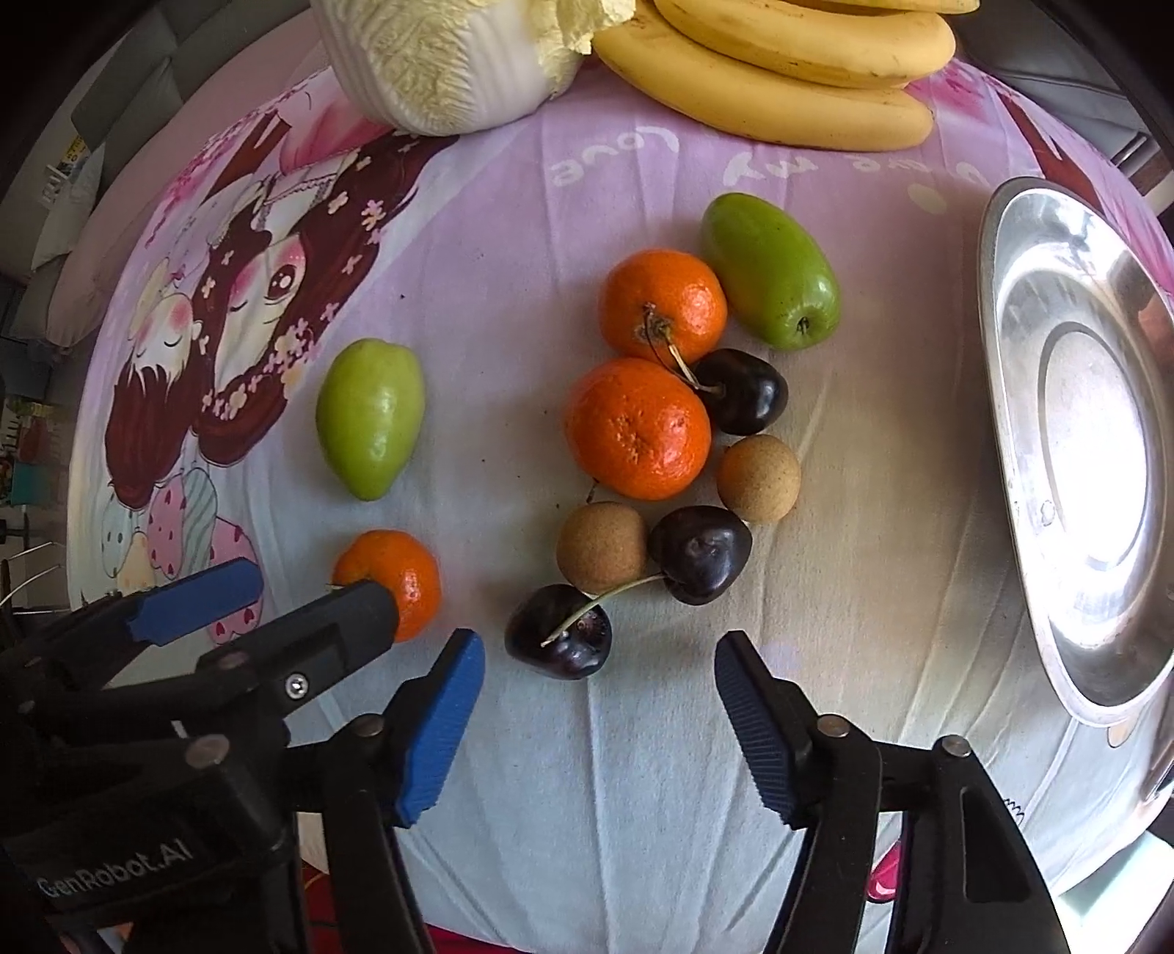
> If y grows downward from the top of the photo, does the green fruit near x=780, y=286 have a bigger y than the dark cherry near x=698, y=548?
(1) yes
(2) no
(2)
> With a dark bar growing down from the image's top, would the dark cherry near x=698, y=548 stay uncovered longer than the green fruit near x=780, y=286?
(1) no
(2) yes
(2)
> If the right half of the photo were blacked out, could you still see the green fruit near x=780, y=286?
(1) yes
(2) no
(2)
